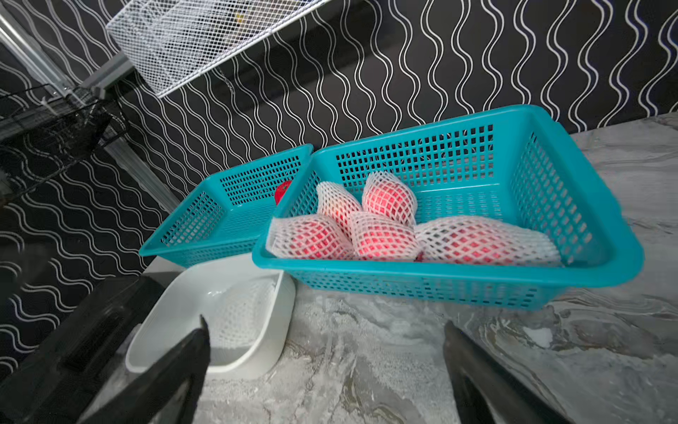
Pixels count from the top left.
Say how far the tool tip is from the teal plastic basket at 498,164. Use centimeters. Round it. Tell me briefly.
Roughly 38 cm.

